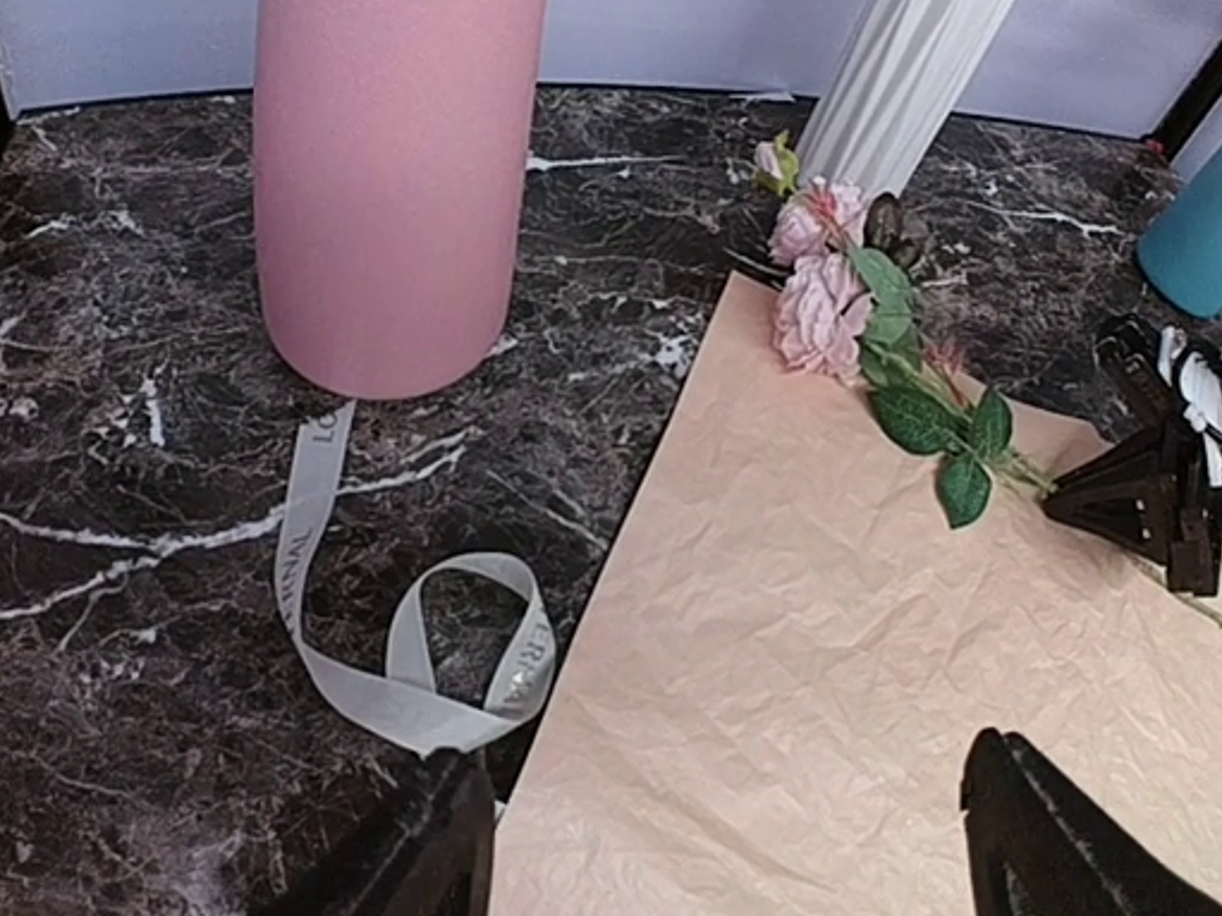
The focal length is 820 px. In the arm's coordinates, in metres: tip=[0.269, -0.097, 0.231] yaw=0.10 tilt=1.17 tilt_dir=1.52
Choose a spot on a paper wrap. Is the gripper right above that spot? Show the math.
Paper wrap: at (797, 649)
Where the gripper would land: (538, 887)
Offset right in the image ~ 0.106 m
Offset up in the image ~ 0.109 m
Image right, in the arm's axes = (cos(yaw), sin(yaw)) = (cos(0.10), sin(0.10)) = (0.995, 0.100)
Image up, in the arm's axes = (-sin(yaw), cos(yaw)) = (-0.100, 0.995)
Move = offset right * image right + offset up * image up = 0.106 * (0.995, 0.100) + 0.109 * (-0.100, 0.995) = (0.095, 0.119) m
New position = tip + move = (0.269, -0.097) + (0.095, 0.119) = (0.364, 0.022) m
Distance to move = sqrt(0.095**2 + 0.119**2) = 0.152 m
Lined up (within 0.02 m)? 0.152 >= 0.02, so no
